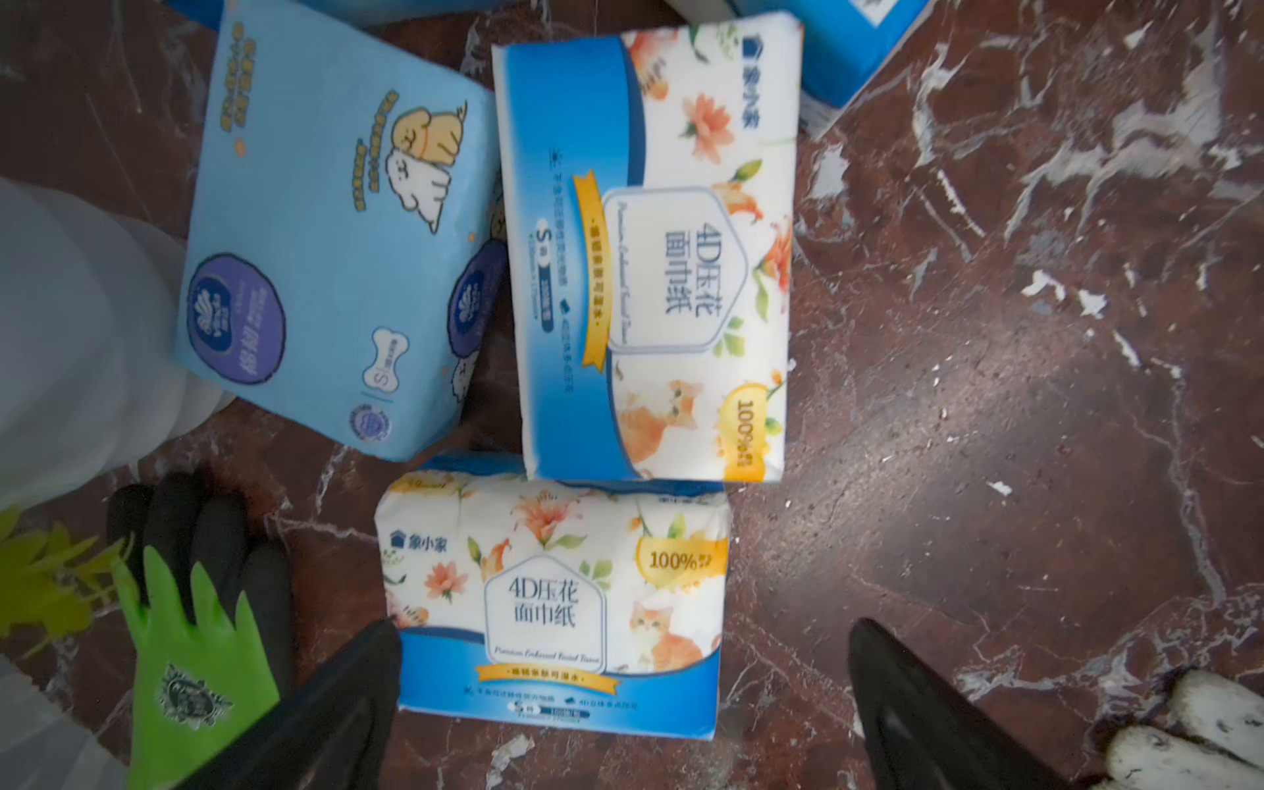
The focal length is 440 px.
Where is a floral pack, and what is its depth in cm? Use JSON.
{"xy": [555, 588], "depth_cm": 15.6}
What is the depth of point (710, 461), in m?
0.15
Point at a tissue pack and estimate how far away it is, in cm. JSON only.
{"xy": [344, 270], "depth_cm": 15.7}
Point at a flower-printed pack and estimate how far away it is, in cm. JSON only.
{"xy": [652, 168], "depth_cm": 12.8}
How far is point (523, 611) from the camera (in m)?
0.16
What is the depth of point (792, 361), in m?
0.21
